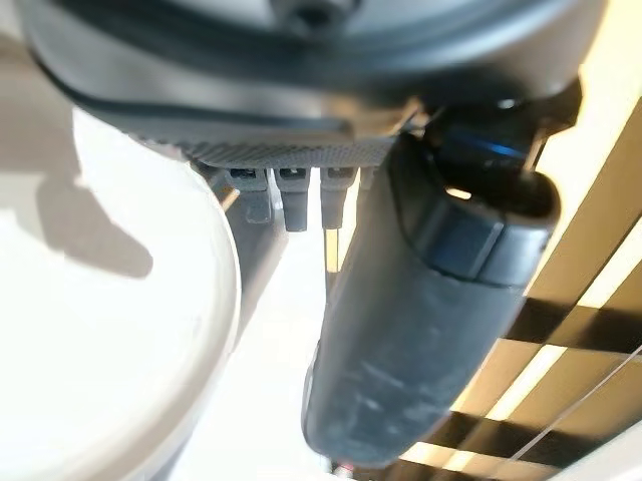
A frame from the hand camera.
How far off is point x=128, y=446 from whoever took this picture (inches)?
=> 5.7 in.
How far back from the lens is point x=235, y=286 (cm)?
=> 19.1 cm.
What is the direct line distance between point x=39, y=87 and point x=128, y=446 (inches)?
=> 6.8 in.
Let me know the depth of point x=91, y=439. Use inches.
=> 5.6 in.
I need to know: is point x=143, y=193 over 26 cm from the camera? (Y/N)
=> N.
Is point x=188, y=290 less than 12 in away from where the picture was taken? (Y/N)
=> Y.
